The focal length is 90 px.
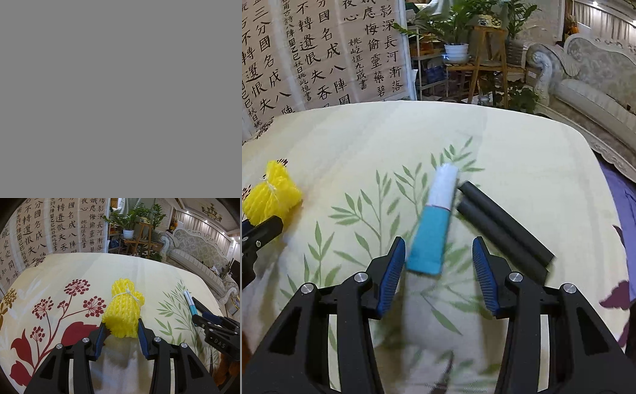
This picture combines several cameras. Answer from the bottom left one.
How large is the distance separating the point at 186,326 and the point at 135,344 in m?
0.108

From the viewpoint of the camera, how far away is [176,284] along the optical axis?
224 millimetres

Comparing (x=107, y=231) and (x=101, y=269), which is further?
(x=107, y=231)

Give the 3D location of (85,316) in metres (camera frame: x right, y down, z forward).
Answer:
(-0.055, 0.026, 0.135)

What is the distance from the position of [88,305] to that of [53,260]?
0.882ft

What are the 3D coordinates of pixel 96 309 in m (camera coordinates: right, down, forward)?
(-0.040, 0.016, 0.145)

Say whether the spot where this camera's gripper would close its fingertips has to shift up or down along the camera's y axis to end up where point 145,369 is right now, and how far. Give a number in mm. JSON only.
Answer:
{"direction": "down", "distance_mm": 55}

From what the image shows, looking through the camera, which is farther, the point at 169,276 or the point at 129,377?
the point at 169,276

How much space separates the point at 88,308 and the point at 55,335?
72 mm

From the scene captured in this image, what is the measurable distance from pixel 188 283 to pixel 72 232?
36.03 inches

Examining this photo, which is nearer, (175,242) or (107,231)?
(107,231)

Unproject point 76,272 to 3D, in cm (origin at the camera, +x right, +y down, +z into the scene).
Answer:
(-11.2, -6.7, 20.8)

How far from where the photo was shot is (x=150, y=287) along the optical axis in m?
0.200

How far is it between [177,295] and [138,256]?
1.315m

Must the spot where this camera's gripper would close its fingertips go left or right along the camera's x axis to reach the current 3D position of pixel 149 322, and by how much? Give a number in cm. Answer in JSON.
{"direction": "right", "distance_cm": 4.4}

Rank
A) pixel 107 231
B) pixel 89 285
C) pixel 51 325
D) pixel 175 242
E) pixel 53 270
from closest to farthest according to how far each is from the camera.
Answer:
pixel 51 325
pixel 89 285
pixel 53 270
pixel 107 231
pixel 175 242

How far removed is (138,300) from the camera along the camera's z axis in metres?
0.113

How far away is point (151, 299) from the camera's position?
0.174m

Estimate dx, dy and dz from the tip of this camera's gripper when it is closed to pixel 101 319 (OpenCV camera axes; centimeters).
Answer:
(-3.0, -0.5, 0.4)

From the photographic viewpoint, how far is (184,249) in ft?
4.721

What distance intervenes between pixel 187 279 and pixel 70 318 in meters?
0.354

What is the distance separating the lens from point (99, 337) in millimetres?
82

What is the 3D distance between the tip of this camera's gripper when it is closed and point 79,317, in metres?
0.066

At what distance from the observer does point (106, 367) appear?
9.0 centimetres

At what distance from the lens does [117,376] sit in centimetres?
8.3

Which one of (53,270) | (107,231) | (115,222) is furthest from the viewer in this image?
(115,222)

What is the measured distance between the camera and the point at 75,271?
213mm
